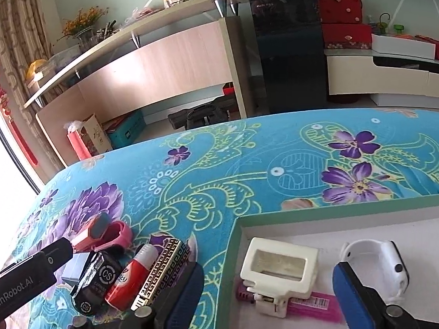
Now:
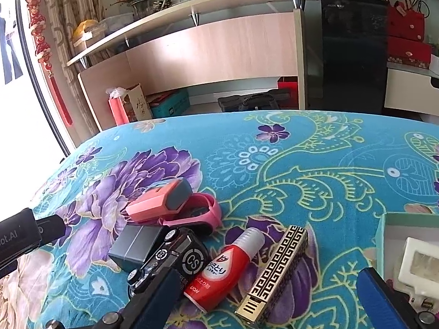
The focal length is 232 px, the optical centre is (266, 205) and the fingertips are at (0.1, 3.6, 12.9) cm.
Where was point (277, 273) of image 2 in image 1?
[157, 277]
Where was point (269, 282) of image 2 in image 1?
[151, 284]
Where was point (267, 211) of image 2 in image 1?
[163, 228]
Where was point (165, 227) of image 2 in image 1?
[92, 252]
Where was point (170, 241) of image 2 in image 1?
[93, 262]
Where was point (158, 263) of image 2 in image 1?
[86, 279]
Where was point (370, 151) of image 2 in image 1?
[258, 155]
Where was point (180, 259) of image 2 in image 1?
[98, 274]
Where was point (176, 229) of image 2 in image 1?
[97, 252]
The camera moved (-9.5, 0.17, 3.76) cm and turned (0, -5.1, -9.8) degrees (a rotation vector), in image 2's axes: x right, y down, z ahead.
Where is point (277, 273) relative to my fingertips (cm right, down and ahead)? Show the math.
Match in image 1: (157, 277)
Lens distortion: too large to triangulate
Depth by eye ≈ 14.8 cm
Right of the camera ≈ 0.7 cm
Down from the camera ≈ 4.5 cm
Offset = (right, down, depth) − fingertips = (0.7, 4.5, 14.8) − (0.1, 3.6, 12.9) = (0.6, 0.9, 1.9) cm
Between the fingers? no
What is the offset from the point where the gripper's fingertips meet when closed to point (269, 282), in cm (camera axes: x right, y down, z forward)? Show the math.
Match in image 1: (151, 284)
Lens distortion: too large to triangulate
Depth by eye ≈ 14.4 cm
Right of the camera = (x − centre x) × depth / focal length = (269 − 266) × 14.4 / 232 = 0.2 cm
Down from the camera = (y − centre y) × depth / focal length = (282 − 205) × 14.4 / 232 = 4.8 cm
Offset = (right, down, depth) − fingertips = (0.2, 4.8, 14.4) − (0.1, 3.6, 12.9) = (0.1, 1.2, 1.5) cm
Between the fingers? maybe
